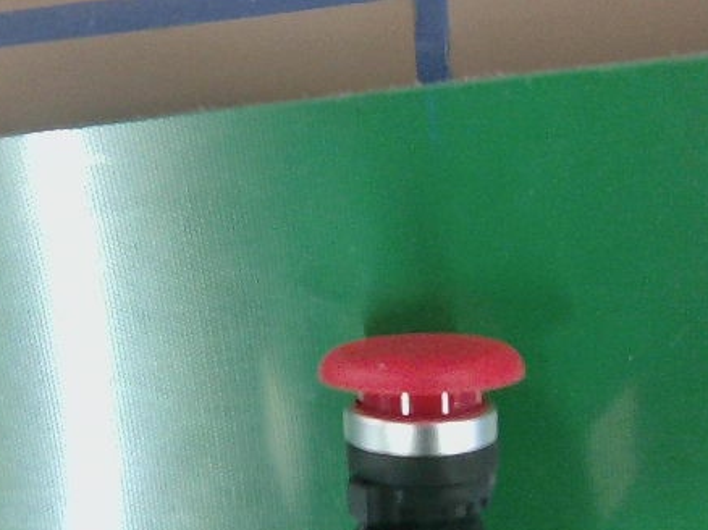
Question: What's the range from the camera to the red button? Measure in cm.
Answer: 13.9

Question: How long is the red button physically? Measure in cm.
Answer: 3.9

